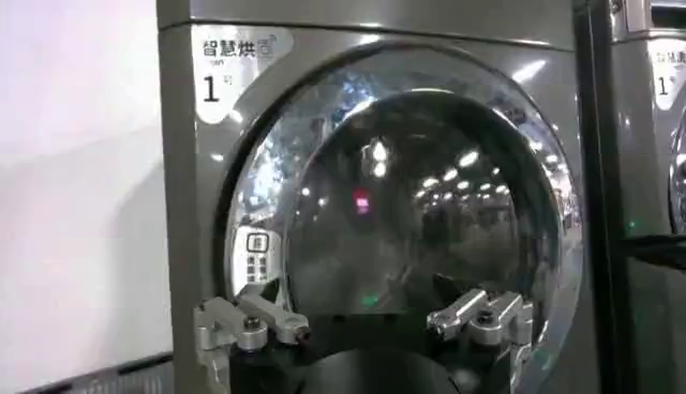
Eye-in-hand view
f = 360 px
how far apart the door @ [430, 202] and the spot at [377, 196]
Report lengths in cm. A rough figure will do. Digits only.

10

